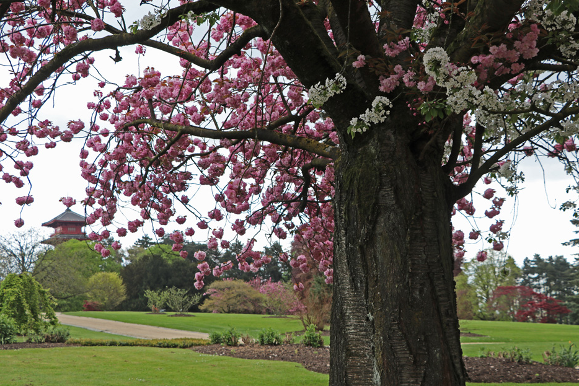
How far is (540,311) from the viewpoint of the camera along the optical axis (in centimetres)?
3213

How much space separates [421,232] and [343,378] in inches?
49.7

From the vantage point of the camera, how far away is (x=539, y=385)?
754 cm

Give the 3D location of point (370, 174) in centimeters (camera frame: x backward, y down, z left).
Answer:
(-347, -15, -64)

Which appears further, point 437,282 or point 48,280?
point 48,280

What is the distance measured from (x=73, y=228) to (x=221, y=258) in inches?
1216

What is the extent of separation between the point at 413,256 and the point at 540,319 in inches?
1352

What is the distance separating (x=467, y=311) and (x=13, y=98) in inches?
1239

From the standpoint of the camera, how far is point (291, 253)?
871 centimetres

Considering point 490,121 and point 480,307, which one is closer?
point 490,121

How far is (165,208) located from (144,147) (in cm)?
105

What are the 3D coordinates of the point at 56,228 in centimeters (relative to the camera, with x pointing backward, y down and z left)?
(-6230, 498, 3283)

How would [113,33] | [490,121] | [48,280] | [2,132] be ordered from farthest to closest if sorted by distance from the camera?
[48,280], [2,132], [113,33], [490,121]

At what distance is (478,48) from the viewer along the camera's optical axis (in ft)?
10.4

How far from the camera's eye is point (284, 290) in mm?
24279

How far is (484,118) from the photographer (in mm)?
2770

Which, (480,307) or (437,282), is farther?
(480,307)

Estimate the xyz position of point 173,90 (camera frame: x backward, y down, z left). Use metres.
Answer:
(-6.37, -1.48, 1.67)

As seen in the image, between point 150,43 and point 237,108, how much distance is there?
1.59m

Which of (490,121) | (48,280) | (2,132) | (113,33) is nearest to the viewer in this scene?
(490,121)

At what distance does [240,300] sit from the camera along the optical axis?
1305 inches

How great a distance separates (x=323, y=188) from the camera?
7102 millimetres

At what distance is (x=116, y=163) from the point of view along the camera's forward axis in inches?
289
